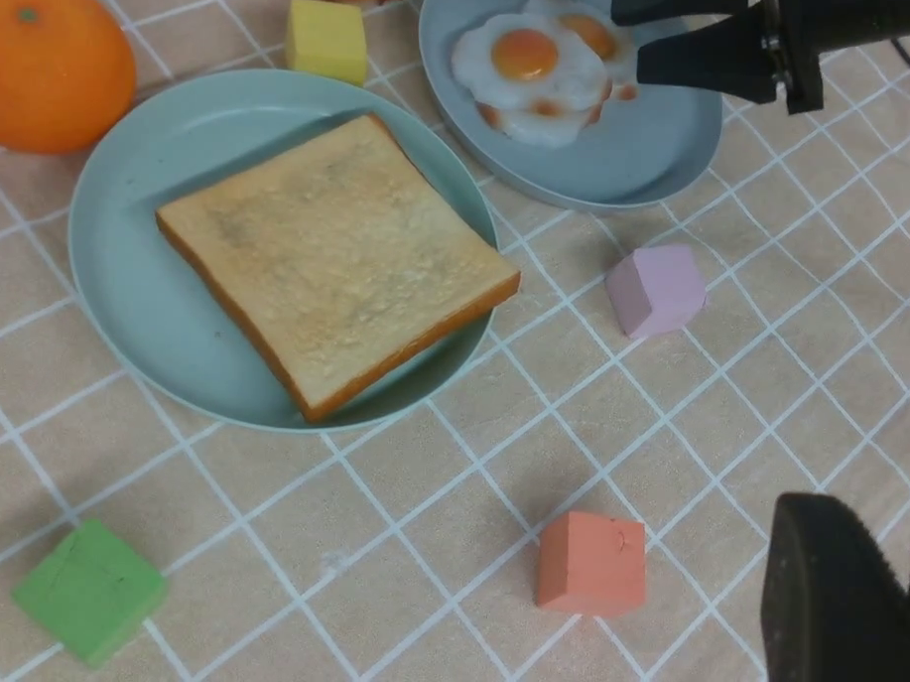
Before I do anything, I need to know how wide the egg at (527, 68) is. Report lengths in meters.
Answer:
0.094 meters
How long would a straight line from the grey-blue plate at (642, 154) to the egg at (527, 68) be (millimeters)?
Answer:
85 millimeters
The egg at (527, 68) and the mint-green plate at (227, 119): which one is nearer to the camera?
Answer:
the mint-green plate
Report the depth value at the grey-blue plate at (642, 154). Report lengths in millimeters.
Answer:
533 millimeters
